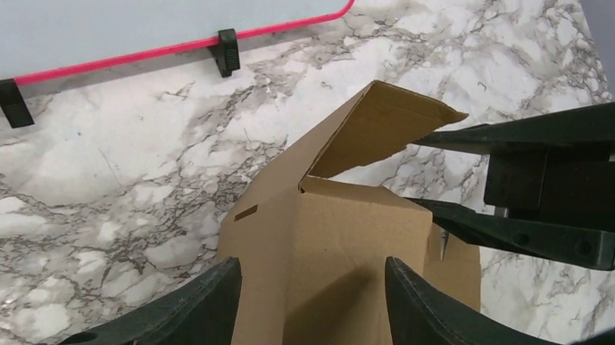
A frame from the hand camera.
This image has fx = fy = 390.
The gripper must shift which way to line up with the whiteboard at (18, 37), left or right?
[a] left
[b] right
[a] left

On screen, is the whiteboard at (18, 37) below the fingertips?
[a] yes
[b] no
[b] no

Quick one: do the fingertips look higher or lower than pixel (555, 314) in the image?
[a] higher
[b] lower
[a] higher

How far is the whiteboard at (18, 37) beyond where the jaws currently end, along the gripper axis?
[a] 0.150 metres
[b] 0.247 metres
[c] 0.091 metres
[a] 0.150 metres

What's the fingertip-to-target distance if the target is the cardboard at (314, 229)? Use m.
0.014 metres

